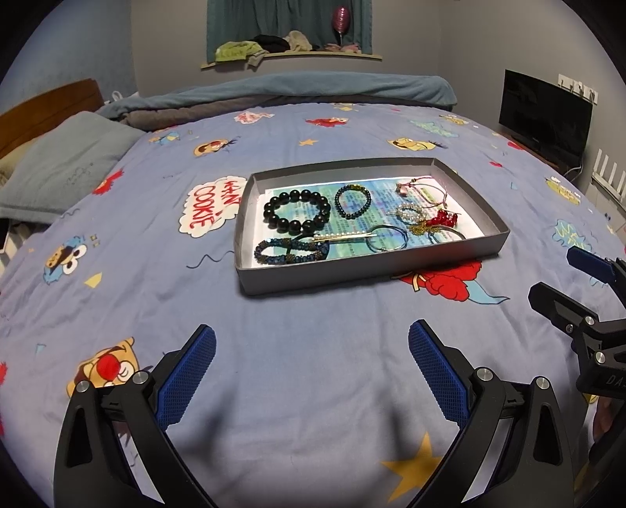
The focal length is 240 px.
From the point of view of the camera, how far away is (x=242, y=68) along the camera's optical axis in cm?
153.2

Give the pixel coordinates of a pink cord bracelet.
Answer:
(422, 190)

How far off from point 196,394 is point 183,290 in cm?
10.9

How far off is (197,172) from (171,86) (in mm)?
2002

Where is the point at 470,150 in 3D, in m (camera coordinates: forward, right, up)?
(0.481, 0.406, 0.279)

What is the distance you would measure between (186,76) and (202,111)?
131.9 centimetres

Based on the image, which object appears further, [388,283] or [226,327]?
[388,283]

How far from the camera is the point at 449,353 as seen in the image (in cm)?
7.8

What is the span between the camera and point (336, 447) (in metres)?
0.116

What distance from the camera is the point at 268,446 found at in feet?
0.385

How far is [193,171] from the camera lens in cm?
42.3

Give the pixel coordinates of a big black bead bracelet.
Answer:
[295, 209]

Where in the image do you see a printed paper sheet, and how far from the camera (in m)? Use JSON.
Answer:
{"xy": [356, 223], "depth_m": 0.278}

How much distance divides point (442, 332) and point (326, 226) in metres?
0.171

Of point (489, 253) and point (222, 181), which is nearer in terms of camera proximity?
point (489, 253)

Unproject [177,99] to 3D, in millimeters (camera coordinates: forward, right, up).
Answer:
(782, -609, 713)

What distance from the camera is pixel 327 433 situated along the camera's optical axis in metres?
0.124

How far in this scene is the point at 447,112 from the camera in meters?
0.868

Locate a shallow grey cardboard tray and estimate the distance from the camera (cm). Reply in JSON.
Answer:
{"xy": [352, 270], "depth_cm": 20.5}

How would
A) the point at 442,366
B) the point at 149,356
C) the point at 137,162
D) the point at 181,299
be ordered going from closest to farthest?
the point at 442,366 < the point at 149,356 < the point at 181,299 < the point at 137,162

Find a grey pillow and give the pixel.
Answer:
(66, 163)

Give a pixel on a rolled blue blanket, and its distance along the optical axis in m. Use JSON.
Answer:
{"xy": [313, 88], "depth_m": 0.888}

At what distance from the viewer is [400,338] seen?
0.172 metres
